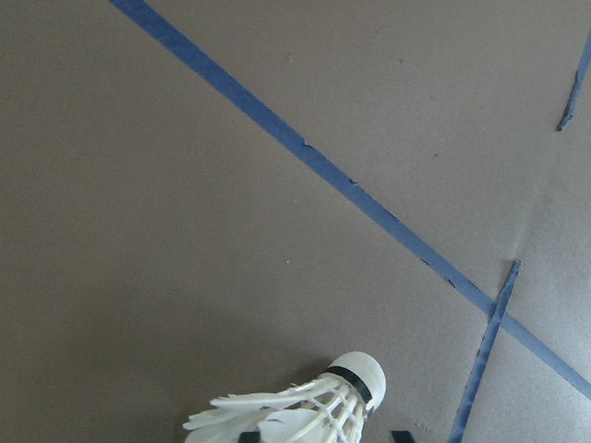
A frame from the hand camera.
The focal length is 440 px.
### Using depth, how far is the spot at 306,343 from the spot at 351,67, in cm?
13.8 centimeters.

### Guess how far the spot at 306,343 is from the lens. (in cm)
20.0 centimeters.

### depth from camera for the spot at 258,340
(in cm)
18.8 centimeters.

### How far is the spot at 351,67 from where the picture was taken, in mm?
220 millimeters.

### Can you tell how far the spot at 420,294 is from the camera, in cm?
23.6 centimeters.

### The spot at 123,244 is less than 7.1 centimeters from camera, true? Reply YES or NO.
NO.

